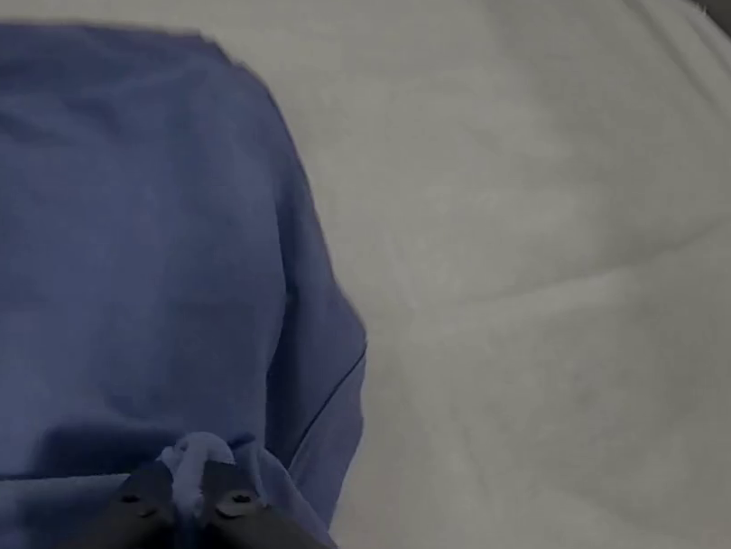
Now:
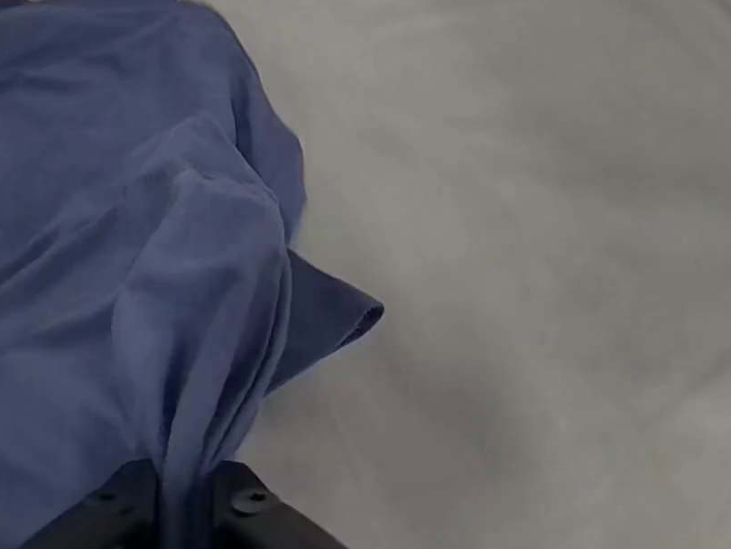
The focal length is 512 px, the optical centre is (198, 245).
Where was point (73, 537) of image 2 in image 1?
on the gripper
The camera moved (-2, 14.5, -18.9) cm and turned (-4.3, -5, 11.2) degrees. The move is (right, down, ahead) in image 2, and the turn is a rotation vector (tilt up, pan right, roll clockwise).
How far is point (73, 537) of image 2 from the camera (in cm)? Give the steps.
In image 1: it moves with the camera, so can't triangulate
Estimated depth: about 7.7 cm
